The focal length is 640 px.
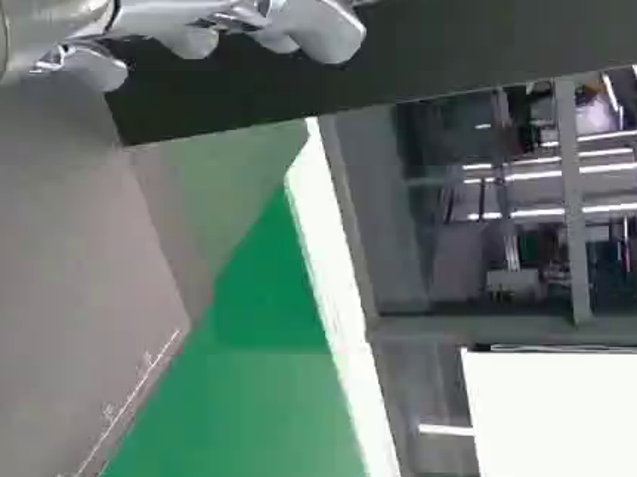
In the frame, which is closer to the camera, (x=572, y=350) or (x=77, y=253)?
(x=77, y=253)

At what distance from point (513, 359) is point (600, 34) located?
8.298 ft

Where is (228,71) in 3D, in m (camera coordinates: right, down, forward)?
(-0.047, -0.087, 0.324)

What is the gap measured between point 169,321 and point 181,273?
3.5cm

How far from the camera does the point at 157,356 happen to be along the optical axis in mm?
397

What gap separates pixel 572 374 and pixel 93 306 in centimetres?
254.7

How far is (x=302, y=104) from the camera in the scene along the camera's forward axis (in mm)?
323

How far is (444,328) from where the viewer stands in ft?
9.075

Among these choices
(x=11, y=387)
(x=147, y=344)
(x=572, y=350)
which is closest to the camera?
(x=11, y=387)

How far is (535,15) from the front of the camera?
27.8 centimetres

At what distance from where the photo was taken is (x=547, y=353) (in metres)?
2.615

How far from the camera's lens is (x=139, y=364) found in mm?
380

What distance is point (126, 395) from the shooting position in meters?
0.365

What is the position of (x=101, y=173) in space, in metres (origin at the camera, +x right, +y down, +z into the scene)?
(-0.125, -0.037, 0.350)

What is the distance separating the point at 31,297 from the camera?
29.4cm

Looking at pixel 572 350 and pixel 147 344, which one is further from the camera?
pixel 572 350

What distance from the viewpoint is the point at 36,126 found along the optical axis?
30.1 cm

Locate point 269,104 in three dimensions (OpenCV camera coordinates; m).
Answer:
(-0.026, -0.070, 0.327)

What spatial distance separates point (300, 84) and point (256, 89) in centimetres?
2.4

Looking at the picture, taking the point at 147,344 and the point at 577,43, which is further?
the point at 147,344

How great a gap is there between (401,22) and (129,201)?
189 millimetres

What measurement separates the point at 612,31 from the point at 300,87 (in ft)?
0.439

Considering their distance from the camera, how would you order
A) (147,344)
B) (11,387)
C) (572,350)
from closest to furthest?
1. (11,387)
2. (147,344)
3. (572,350)
